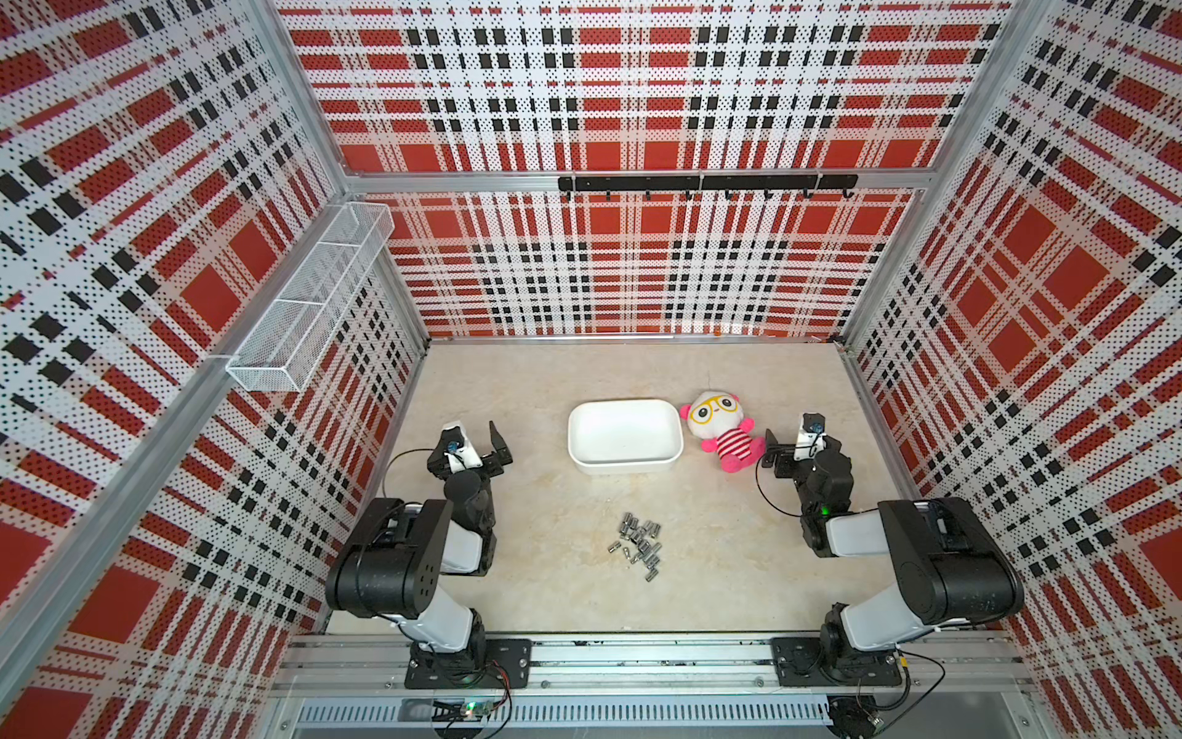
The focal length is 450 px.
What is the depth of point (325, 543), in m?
0.869
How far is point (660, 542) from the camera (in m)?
0.883
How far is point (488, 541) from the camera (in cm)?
72.3
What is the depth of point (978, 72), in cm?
79.0
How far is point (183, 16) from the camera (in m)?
0.596
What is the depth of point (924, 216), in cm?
95.4
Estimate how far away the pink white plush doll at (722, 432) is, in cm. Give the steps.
Actual size ≈ 11.5 cm
Edges: (701, 446), (744, 417)
Apparent size = √((744 − 701)² + (446 − 417)²) = 52 px
Distance = focal length × actual size / apparent size = 450 × 11.5 / 52 = 99.5 cm
